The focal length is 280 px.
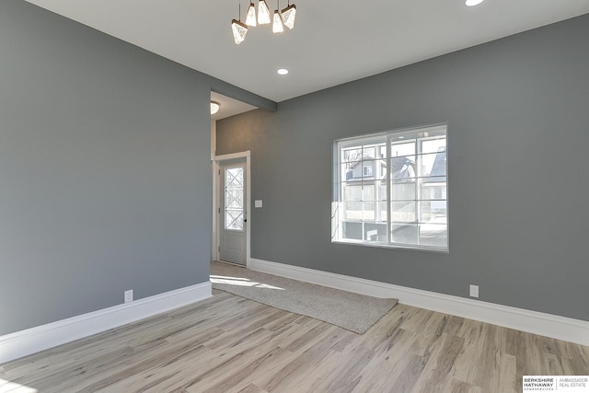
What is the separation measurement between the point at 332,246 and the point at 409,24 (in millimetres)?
2808

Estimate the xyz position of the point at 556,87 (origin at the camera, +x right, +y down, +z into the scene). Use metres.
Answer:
(2.44, -1.01, 2.60)

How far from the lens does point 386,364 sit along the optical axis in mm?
2189

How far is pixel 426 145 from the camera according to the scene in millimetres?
3369

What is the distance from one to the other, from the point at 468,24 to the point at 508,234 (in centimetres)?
206

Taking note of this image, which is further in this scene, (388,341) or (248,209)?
(248,209)

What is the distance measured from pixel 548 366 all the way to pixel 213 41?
407 centimetres

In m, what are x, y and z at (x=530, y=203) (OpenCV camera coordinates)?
(2.29, 0.07, 2.70)

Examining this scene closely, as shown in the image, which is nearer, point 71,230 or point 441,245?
point 71,230

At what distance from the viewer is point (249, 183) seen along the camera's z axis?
514 centimetres

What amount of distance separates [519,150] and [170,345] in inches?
148

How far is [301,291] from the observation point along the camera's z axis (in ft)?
12.7

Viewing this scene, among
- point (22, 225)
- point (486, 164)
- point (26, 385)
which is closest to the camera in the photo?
point (26, 385)

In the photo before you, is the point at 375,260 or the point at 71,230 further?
the point at 375,260

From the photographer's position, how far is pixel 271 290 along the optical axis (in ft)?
12.8

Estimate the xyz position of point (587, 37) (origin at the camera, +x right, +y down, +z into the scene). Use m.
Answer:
(2.59, -1.41, 2.47)

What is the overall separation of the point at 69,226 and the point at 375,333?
3.01 metres

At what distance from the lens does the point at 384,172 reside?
12.1ft

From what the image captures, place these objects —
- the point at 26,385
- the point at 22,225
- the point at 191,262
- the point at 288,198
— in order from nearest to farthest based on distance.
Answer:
the point at 26,385 → the point at 22,225 → the point at 191,262 → the point at 288,198

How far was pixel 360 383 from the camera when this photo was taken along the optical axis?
77.2 inches

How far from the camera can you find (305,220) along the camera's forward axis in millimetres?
4406

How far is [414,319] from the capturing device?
9.78 ft

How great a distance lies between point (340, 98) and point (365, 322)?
9.63ft
